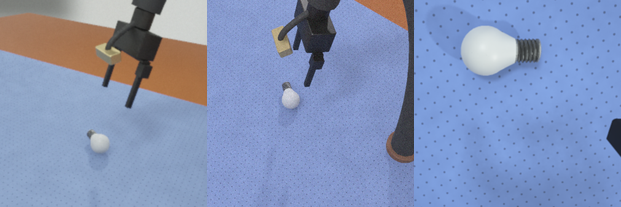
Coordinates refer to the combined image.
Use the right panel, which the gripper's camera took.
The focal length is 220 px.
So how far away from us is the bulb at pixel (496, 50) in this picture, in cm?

Approximately 20.9 cm.

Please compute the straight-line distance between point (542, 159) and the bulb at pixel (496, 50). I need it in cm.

I'd say 16.4 cm.

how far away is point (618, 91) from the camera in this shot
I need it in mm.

Depth: 296 mm.

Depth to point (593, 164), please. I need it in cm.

That's 31.4 cm.

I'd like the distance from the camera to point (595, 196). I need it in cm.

Somewhere near 32.6 cm.

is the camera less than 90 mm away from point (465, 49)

no

